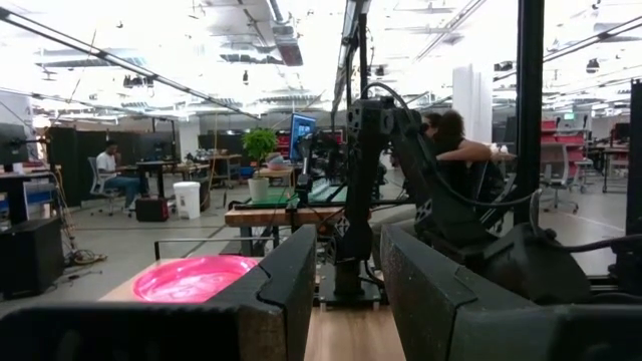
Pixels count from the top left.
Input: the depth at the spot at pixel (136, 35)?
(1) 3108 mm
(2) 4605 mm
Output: (2)
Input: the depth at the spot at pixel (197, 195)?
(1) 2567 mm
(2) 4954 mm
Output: (2)
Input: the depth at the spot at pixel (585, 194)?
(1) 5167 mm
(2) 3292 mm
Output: (1)
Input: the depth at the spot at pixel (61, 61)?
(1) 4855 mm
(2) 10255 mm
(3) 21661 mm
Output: (1)
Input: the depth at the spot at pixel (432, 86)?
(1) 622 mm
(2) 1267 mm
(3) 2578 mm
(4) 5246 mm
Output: (4)
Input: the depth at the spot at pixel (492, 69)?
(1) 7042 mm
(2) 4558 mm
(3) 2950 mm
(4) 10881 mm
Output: (2)
